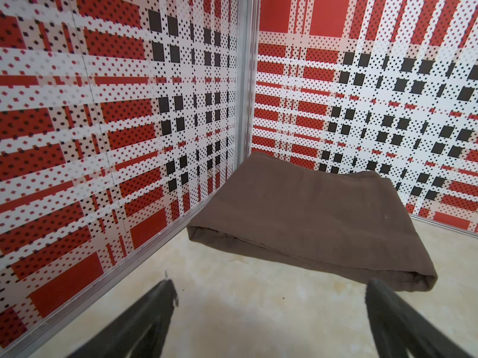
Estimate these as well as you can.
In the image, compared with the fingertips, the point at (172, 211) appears higher.
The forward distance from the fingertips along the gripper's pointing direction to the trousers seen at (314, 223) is 7.9 in.
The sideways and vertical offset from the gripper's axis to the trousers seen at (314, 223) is 2.9 in to the right and 4.9 in down.
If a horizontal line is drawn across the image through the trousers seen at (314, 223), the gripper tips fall below it.
